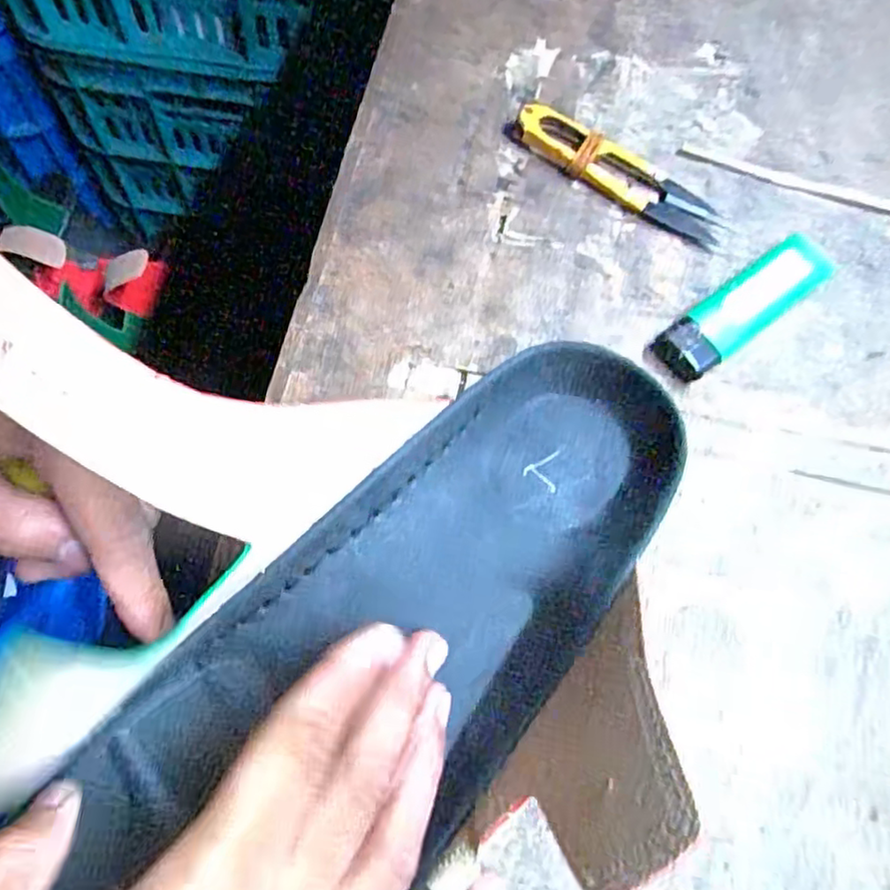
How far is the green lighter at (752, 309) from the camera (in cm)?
26.9
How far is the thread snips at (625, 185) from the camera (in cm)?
29.2
